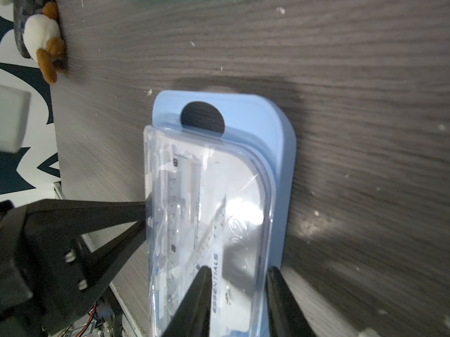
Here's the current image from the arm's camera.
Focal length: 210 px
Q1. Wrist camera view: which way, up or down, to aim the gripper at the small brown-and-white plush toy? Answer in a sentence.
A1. For the jaws to point directly at the small brown-and-white plush toy, the camera frame direction is up.

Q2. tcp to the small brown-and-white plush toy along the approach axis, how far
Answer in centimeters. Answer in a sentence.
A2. For the fingertips to be even with the small brown-and-white plush toy, the arm must advance 28.0 cm.

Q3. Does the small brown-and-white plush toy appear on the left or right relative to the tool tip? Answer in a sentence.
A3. The small brown-and-white plush toy lies to the gripper's left.

